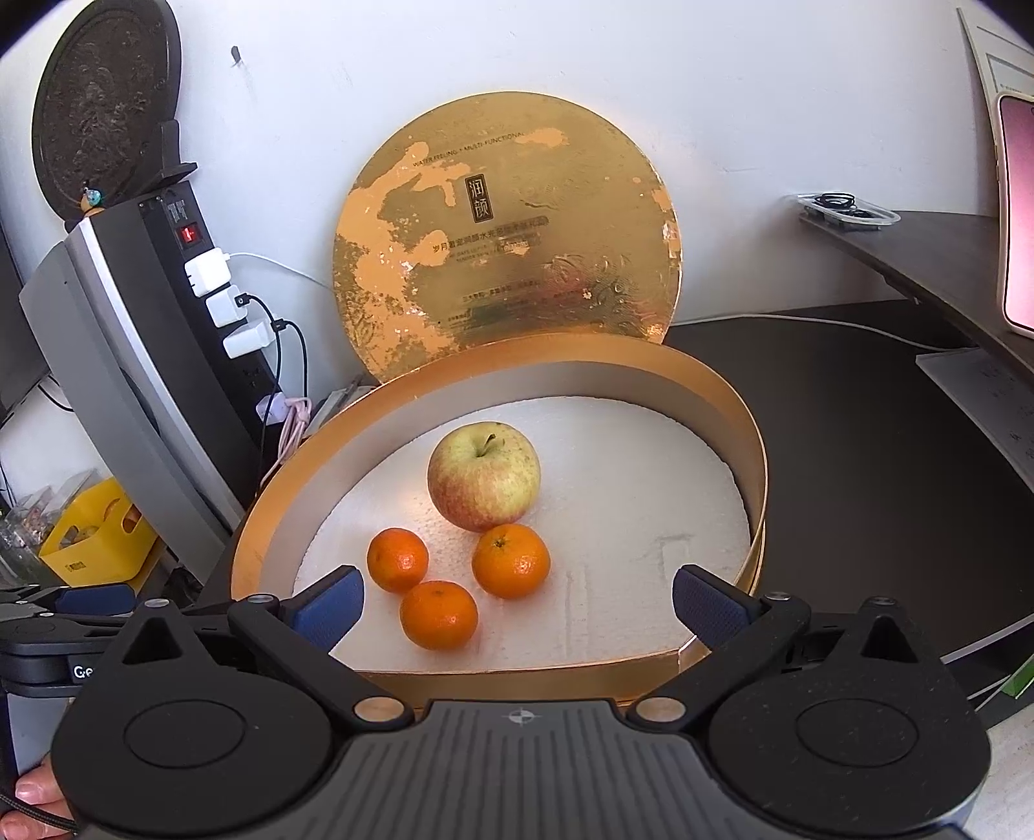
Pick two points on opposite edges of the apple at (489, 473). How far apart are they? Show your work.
Physical size ≈ 7.6 cm
Endpoints: (429, 493), (537, 458)
Apparent size = √((537 - 429)² + (493 - 458)²) = 114 px
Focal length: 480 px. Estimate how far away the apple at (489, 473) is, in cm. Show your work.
Distance from the camera = focal length · physical size / apparent size = 480 · 7.6 / 114 = 32.0 cm
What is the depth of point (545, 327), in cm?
45.2
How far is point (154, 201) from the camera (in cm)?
39.0
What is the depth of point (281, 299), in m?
0.568
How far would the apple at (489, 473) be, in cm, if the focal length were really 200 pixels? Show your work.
Distance from the camera = focal length · physical size / apparent size = 200 · 7.6 / 114 = 13.3 cm
